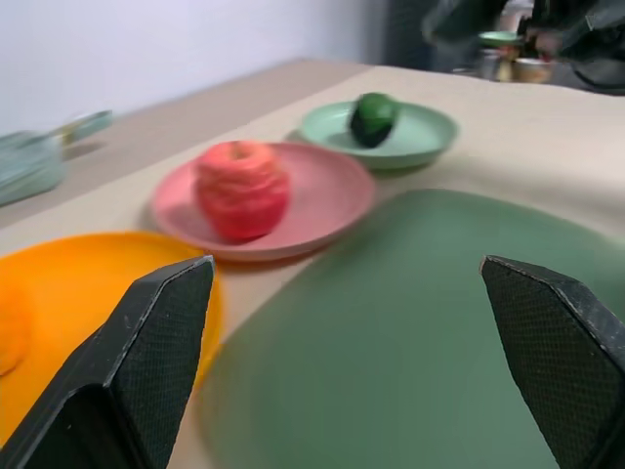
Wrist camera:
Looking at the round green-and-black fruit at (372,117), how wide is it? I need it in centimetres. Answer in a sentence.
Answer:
The real-world width of the round green-and-black fruit at (372,117) is close to 5.0 cm.
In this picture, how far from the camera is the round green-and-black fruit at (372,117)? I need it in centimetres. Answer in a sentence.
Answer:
The estimated depth of the round green-and-black fruit at (372,117) from the camera is 43.9 cm.
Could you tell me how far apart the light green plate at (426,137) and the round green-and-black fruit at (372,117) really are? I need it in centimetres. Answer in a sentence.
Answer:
Taking depth into account, the light green plate at (426,137) and the round green-and-black fruit at (372,117) are 8.7 cm apart.
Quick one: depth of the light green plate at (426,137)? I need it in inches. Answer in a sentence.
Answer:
The range from the camera to the light green plate at (426,137) is 19.0 in.
